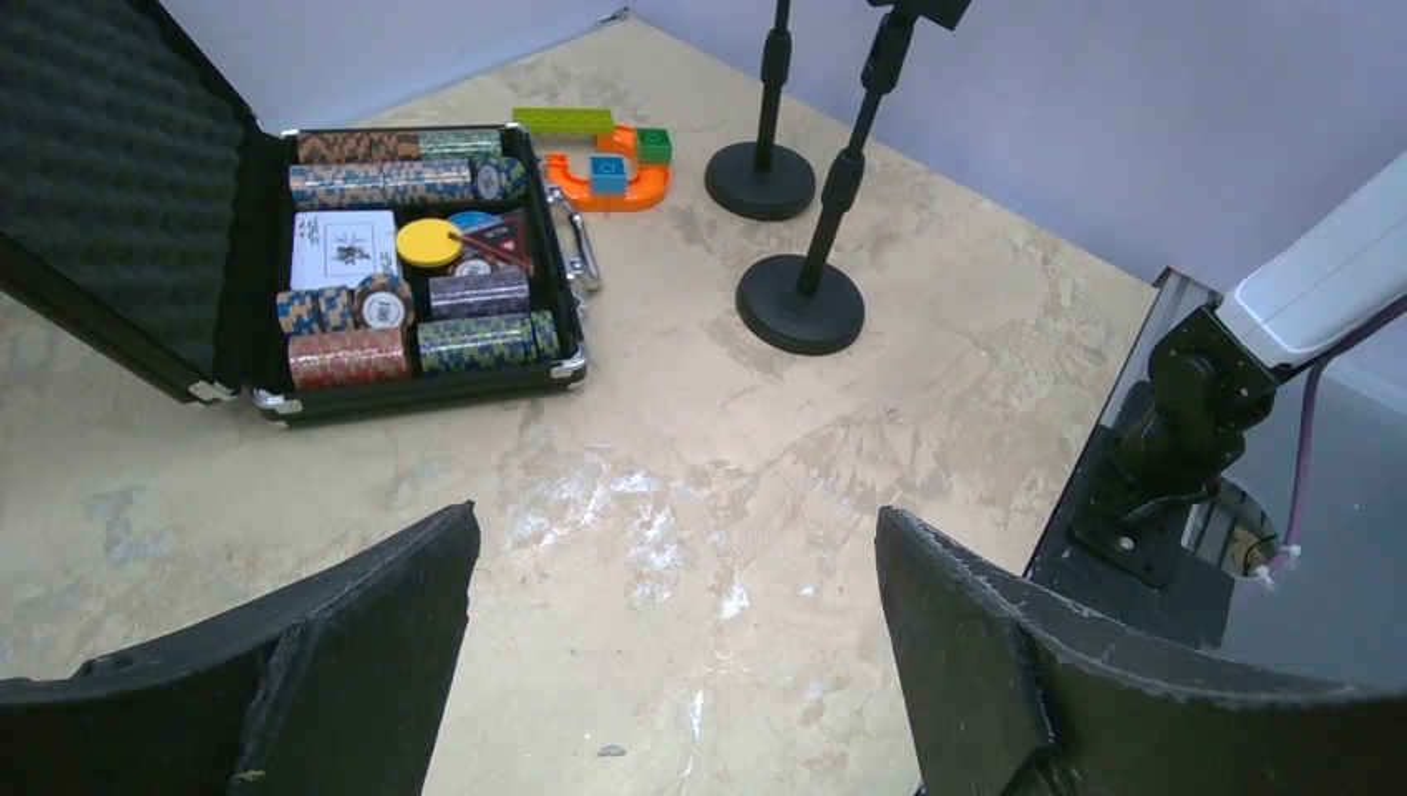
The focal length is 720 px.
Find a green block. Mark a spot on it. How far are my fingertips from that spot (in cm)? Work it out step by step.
Where the fingertips would meet: pixel (676, 521), depth ≈ 14.8 cm
Green block: pixel (545, 120), depth ≈ 67.8 cm
Forward = object depth - fingertip depth = 67.8 - 14.8 = 53.0 cm
Right of the fingertips ≈ -15.4 cm
Down from the fingertips ≈ -29.6 cm
Total distance = √(forward² + right² + down²) = √(53.0² + (-15.4)² + (-29.6)²) = 62.6 cm
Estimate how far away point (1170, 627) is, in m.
0.463
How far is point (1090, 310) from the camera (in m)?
0.679
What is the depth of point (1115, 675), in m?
0.066
